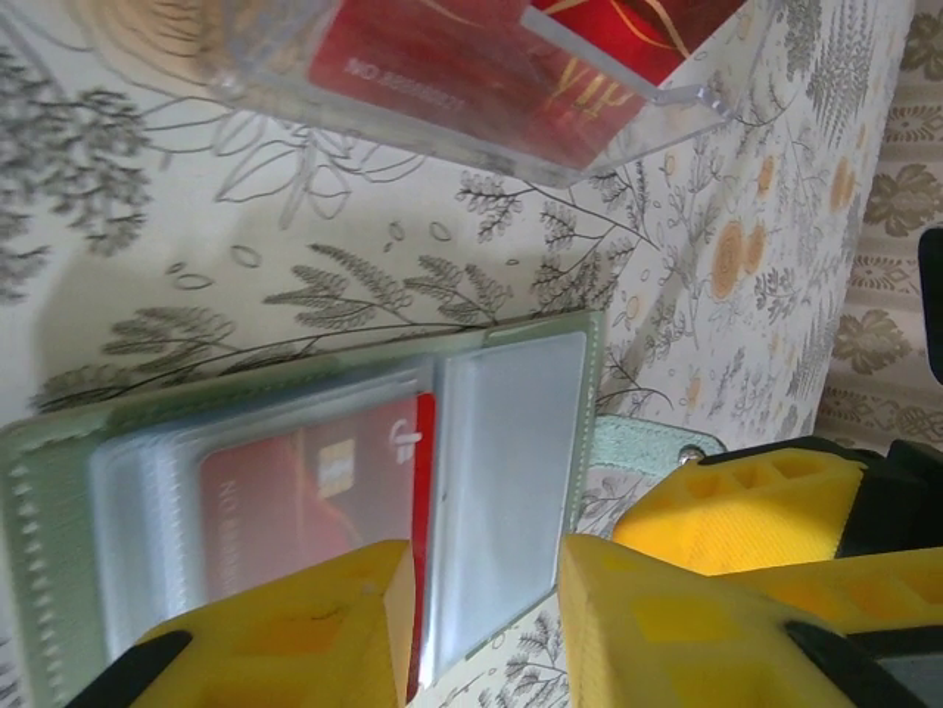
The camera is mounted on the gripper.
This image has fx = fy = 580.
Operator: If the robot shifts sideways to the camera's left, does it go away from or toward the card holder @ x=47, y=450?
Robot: toward
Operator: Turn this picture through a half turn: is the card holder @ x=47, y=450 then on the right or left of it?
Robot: right
